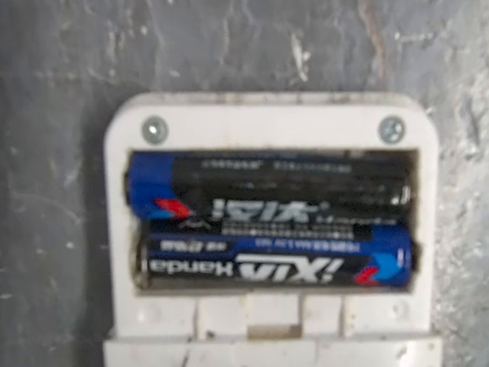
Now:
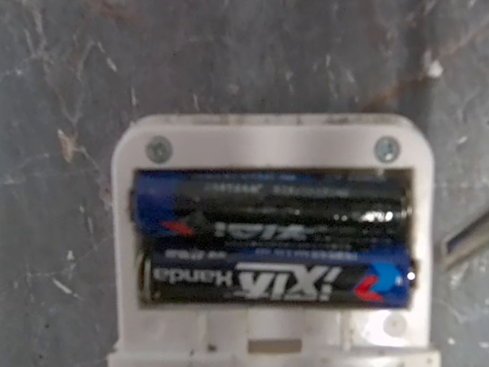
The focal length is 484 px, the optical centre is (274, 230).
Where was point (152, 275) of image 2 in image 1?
moved
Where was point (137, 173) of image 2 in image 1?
moved
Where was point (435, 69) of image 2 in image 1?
out of view
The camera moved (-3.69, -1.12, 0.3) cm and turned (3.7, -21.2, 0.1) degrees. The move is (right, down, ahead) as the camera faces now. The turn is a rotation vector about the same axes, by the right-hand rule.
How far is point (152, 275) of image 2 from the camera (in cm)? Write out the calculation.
Match in image 1: it moved, so can't triangulate
Estimated depth ≈ 8.0 cm
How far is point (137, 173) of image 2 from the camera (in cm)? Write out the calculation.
Match in image 1: it moved, so can't triangulate
Estimated depth ≈ 7.8 cm
